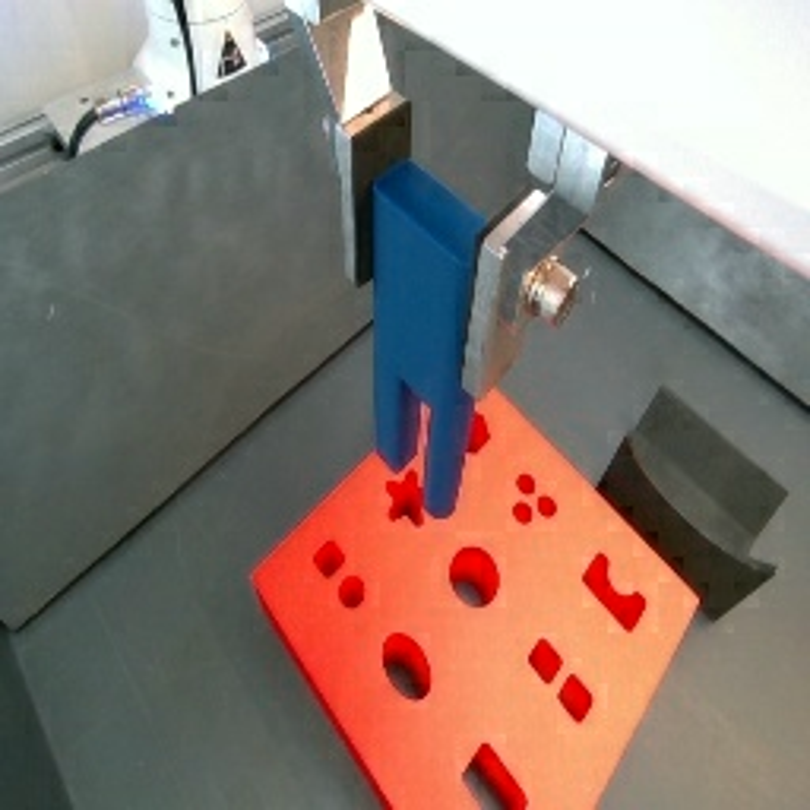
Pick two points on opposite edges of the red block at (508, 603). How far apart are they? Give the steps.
Actual size: about 23.0 cm
Opposite edges: (353, 751), (608, 509)
Size in pixels = sqrt((608 - 353)^2 + (751 - 509)^2) = 352 px
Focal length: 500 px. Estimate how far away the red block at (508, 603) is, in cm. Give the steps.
Depth = focal length * actual size / size in pixels = 500 * 23.0 / 352 = 32.7 cm
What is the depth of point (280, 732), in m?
0.348
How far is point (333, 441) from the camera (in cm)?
46.0
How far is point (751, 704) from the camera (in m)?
0.371
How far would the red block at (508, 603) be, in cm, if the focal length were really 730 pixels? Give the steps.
Depth = focal length * actual size / size in pixels = 730 * 23.0 / 352 = 47.7 cm
